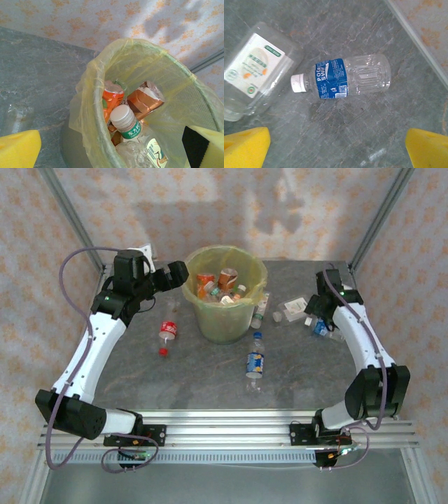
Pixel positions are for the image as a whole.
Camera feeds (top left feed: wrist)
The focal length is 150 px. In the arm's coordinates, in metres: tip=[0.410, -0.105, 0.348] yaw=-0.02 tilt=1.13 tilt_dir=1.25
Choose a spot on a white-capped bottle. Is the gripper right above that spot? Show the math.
White-capped bottle: pixel (130, 128)
Where the gripper would land: (36, 164)
Gap right in the picture ≈ 0.106 m
Gap up in the picture ≈ 0.045 m
Picture right, in the arm's axes = (cos(yaw), sin(yaw)) = (cos(-0.02), sin(-0.02)) = (1.000, -0.020)
Picture up, in the arm's axes = (-sin(yaw), cos(yaw)) = (0.020, 1.000)
Move = gap right × picture right + gap up × picture up = 0.106 × (1.000, -0.020) + 0.045 × (0.020, 1.000) = (0.107, 0.043) m
New position = tip + move = (0.410, -0.105) + (0.107, 0.043) = (0.517, -0.062) m
Length of the move = √(0.107² + 0.043²) = 0.115 m
Lined up (within 0.02 m)? 0.115 ≥ 0.02, so no
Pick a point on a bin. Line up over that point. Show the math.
Bin: pixel (89, 101)
Where the gripper would land: (36, 164)
Gap right in the picture ≈ 0.009 m
Gap up in the picture ≈ 0.050 m
Picture right, in the arm's axes = (cos(yaw), sin(yaw)) = (cos(-0.02), sin(-0.02)) = (1.000, -0.020)
Picture up, in the arm's axes = (-sin(yaw), cos(yaw)) = (0.020, 1.000)
Move = gap right × picture right + gap up × picture up = 0.009 × (1.000, -0.020) + 0.050 × (0.020, 1.000) = (0.010, 0.050) m
New position = tip + move = (0.410, -0.105) + (0.010, 0.050) = (0.420, -0.055) m
Length of the move = √(0.010² + 0.050²) = 0.051 m
Lined up before moving (within 0.02 m)? 0.051 ≥ 0.02, so no
